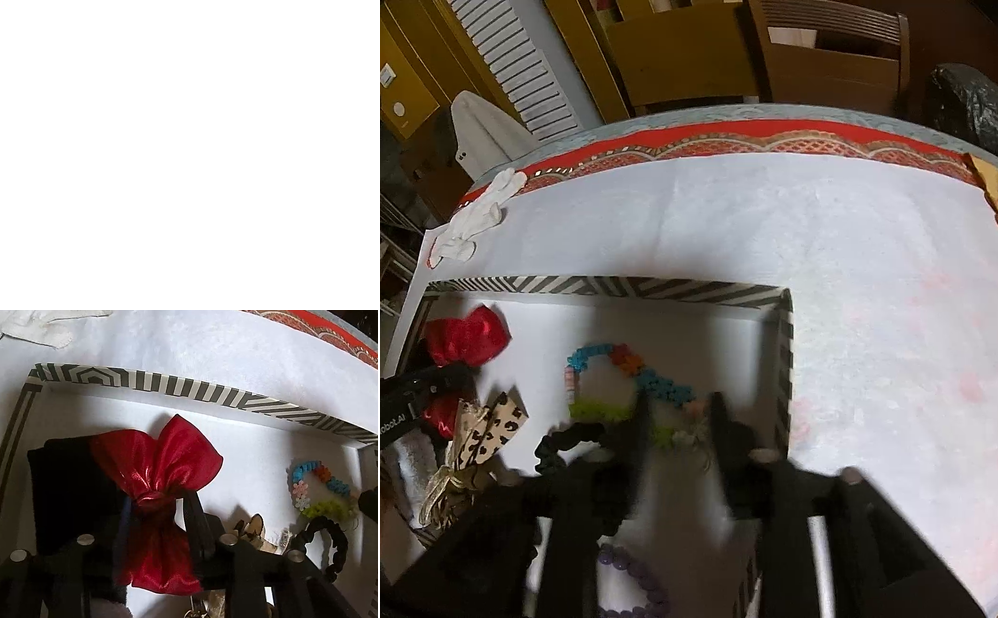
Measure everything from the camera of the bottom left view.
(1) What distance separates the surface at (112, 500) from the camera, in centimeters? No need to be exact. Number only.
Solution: 11
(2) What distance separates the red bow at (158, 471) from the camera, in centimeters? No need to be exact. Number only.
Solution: 13
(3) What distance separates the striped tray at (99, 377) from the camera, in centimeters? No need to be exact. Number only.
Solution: 13
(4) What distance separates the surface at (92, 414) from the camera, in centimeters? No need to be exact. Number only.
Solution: 15
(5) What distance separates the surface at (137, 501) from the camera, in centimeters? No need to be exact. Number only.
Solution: 12
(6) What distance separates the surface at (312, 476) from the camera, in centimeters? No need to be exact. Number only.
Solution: 18
